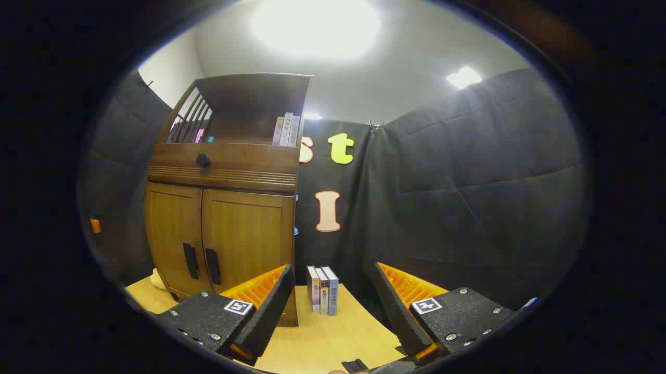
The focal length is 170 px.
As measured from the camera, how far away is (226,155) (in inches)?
15.08

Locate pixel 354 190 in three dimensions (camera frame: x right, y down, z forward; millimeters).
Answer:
(146, -6, 1171)

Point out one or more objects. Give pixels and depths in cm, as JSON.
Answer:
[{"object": "cabinet", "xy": [223, 208], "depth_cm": 37.4}]

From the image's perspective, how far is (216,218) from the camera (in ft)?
1.200

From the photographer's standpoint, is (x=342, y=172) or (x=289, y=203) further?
(x=342, y=172)

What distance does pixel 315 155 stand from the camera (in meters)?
1.157

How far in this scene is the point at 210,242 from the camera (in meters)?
0.353

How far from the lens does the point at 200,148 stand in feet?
1.188

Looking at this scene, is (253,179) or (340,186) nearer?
(253,179)

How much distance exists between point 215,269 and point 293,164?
0.423 metres

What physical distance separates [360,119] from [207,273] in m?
1.507

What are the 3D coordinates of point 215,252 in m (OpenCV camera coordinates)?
(-0.335, 0.197, 0.350)

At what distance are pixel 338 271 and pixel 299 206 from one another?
58.3 centimetres

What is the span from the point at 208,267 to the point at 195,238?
0.105 m

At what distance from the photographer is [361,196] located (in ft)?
3.726

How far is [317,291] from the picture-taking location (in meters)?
0.501

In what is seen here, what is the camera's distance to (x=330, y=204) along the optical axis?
1126mm

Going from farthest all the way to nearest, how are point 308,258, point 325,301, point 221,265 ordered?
point 308,258 > point 325,301 > point 221,265
